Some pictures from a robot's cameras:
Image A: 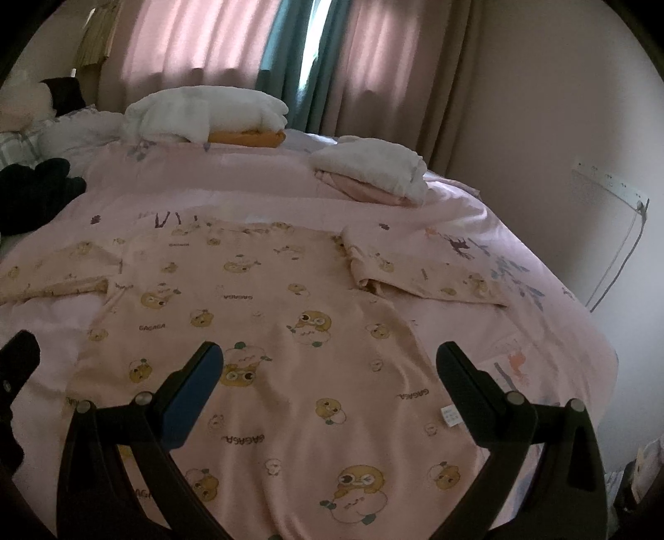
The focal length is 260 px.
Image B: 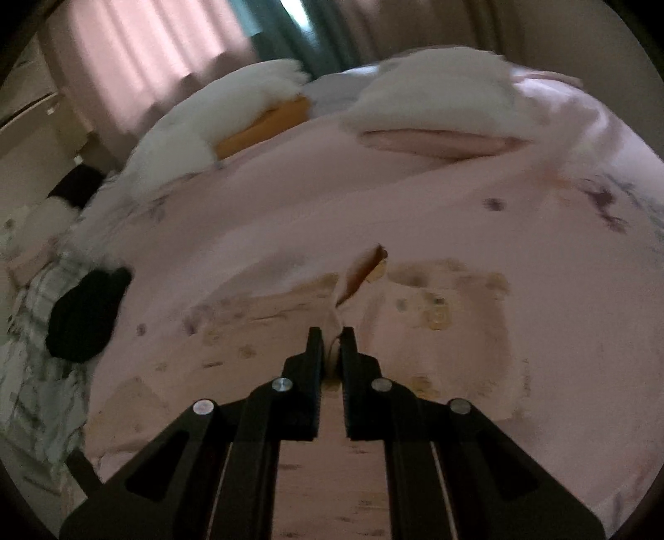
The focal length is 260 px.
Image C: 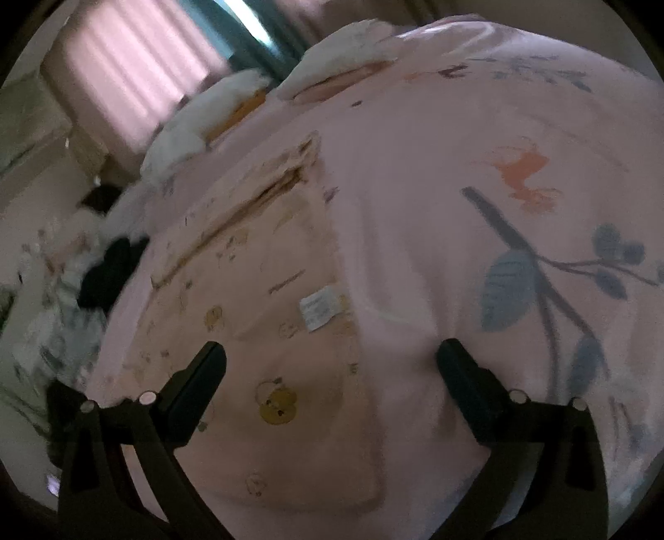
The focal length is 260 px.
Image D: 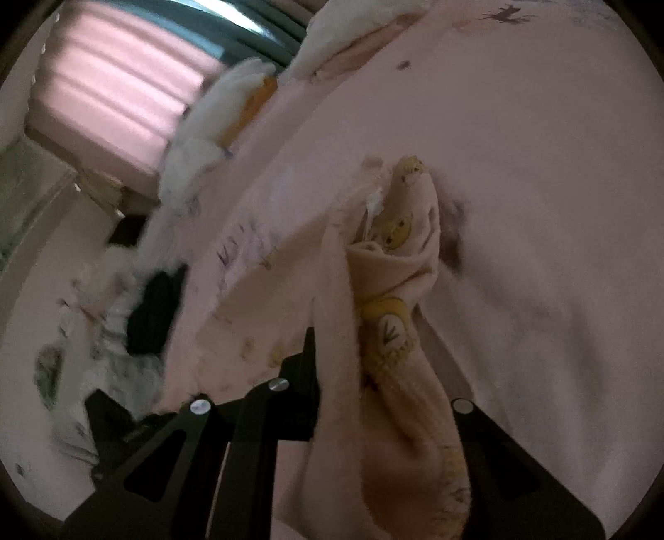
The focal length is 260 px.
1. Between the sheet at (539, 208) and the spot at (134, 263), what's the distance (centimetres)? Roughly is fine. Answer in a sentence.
The distance from the sheet at (539, 208) to the spot at (134, 263) is 121 cm.
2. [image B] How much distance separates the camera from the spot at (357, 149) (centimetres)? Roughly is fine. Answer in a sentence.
Judging by eye, the spot at (357, 149) is 36 cm from the camera.
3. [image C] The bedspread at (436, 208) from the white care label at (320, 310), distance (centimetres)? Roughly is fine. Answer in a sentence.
The distance from the bedspread at (436, 208) to the white care label at (320, 310) is 9 cm.
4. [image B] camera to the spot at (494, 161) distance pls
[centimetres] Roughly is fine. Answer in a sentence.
The camera sees the spot at (494, 161) at a depth of 27 cm.
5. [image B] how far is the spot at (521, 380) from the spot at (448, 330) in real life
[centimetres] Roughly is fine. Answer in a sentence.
The spot at (521, 380) lies at a distance from the spot at (448, 330) of about 8 cm.
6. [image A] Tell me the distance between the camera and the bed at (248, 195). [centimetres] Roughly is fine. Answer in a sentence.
Seen from the camera, the bed at (248, 195) lies at a depth of 49 cm.
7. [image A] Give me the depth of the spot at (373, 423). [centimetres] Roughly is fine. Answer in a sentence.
The distance between the camera and the spot at (373, 423) comes out to 17 cm.
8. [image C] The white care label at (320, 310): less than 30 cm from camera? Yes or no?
yes
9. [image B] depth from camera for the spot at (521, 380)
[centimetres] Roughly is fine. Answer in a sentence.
The estimated depth of the spot at (521, 380) from the camera is 15 cm.
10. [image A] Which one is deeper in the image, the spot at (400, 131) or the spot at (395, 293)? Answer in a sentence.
Given the spot at (395, 293) and the spot at (400, 131), the farther one from the lens is the spot at (400, 131).
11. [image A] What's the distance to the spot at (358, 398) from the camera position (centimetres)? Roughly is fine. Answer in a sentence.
Relative to the camera, the spot at (358, 398) sits at a depth of 19 cm.
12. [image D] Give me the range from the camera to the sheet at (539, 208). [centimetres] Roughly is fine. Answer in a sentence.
Looking through the camera, the sheet at (539, 208) is about 9 cm away.
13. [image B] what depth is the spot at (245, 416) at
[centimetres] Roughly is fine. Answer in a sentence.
The spot at (245, 416) sits 6 cm from the camera.
